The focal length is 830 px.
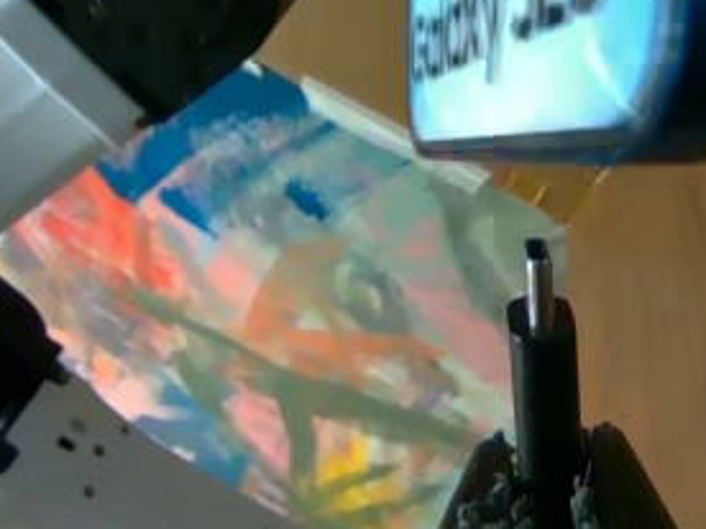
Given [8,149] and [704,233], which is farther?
[704,233]

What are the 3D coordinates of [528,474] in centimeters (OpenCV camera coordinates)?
(1.8, 2.1, 8.4)

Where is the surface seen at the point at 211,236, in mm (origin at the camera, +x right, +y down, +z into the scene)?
(-167, -37, 1078)

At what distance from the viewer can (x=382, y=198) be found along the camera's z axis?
981 millimetres

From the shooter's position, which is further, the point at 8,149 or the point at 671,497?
the point at 671,497

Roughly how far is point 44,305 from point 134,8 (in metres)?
1.062

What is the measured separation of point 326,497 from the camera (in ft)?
4.478

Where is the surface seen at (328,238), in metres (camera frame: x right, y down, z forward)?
(-0.025, -0.032, 1.038)

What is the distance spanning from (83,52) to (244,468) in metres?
1.188

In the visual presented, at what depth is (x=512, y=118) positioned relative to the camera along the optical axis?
6.8 cm

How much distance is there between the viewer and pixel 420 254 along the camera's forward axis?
1020 millimetres

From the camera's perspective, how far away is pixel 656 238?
678 mm

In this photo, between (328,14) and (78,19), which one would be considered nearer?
(78,19)

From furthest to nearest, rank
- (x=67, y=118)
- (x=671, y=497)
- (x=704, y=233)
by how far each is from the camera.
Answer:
(x=704, y=233) → (x=671, y=497) → (x=67, y=118)

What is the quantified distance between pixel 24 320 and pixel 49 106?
0.174 m

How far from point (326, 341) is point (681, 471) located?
27.32 inches

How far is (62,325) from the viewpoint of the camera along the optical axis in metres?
1.243

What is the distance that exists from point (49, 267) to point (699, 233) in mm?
862

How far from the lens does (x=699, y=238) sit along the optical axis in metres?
0.602

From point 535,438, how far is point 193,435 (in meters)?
1.301

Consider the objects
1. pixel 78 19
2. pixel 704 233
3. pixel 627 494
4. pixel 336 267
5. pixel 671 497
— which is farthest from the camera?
pixel 336 267

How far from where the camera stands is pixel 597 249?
0.802 meters

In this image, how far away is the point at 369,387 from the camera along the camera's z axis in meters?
1.187
